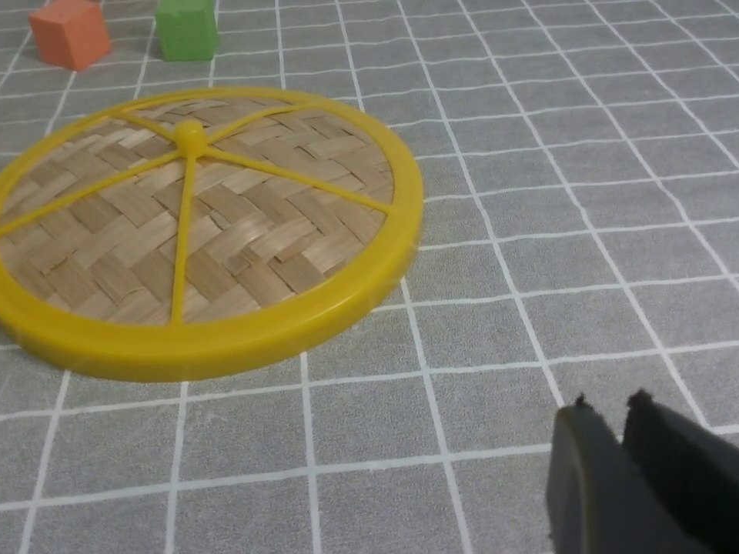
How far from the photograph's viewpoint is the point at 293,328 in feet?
0.913

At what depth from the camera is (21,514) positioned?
234mm

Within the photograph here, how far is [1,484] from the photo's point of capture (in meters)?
0.243

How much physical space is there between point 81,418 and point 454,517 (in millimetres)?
145

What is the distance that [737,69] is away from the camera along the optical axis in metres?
0.472

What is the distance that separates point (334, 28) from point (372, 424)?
0.364 m

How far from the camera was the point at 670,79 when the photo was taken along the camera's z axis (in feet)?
1.517

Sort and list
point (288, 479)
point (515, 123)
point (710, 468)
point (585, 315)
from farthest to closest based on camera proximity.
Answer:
point (515, 123) > point (585, 315) > point (288, 479) > point (710, 468)

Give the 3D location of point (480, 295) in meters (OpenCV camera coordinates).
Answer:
(0.049, 0.008, 0.314)

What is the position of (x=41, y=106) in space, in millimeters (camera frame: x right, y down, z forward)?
(-216, -113, 451)

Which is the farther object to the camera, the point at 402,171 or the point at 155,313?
the point at 402,171

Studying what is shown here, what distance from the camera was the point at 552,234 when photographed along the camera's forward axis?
1.132 feet

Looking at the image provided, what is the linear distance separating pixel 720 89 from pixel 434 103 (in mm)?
178

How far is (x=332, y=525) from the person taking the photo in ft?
0.760

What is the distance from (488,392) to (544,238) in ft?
0.330

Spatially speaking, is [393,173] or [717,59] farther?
[717,59]

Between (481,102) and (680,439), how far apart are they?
361mm

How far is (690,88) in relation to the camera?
0.454 meters

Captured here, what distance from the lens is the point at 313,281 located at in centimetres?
29.4

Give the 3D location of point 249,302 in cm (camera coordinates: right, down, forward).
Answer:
(-4.9, 1.1, 28.4)

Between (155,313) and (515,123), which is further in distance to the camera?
(515,123)

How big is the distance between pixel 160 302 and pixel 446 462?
0.131 m

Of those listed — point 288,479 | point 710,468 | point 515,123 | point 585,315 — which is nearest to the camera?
point 710,468
